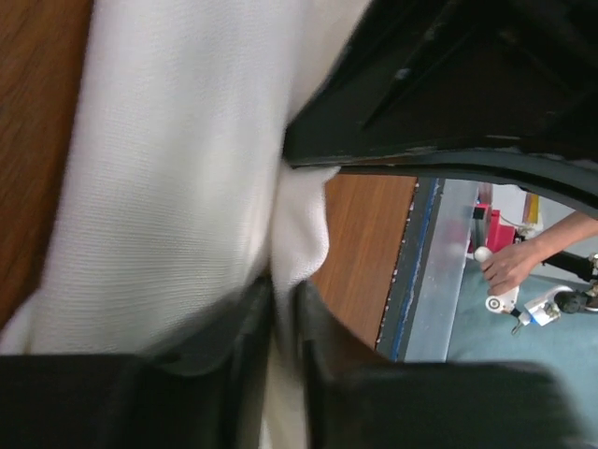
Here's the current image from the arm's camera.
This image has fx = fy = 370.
1. so is the cloth at (181, 200) left of the tool tip or what
Reply YES or NO.
YES.
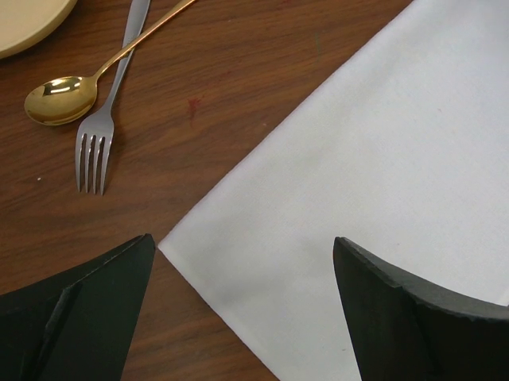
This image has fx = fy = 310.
2. so is the tan plate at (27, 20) left of the tool tip or what
Reply YES or NO.
YES.
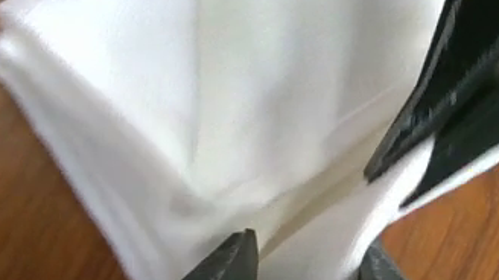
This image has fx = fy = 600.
3. so is the cloth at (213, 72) left of the tool tip or what
Reply YES or NO.
YES.
